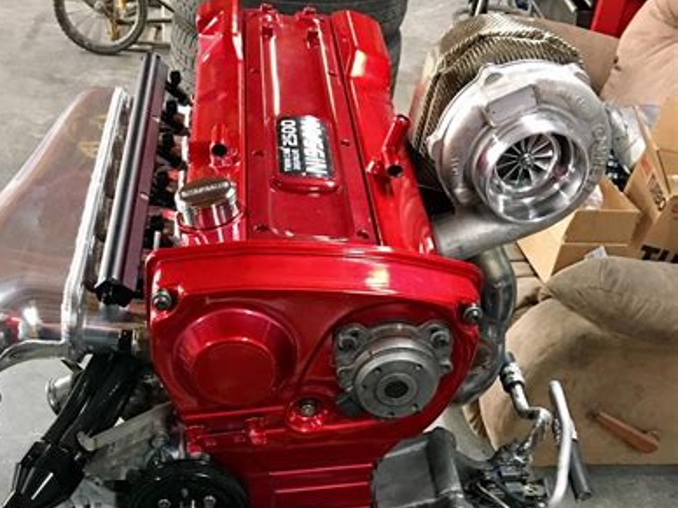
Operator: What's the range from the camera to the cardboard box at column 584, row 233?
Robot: 251.9 cm
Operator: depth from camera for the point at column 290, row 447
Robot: 176.2 cm
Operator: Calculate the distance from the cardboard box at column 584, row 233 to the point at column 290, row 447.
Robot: 105.6 cm
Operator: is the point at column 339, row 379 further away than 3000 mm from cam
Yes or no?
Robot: No
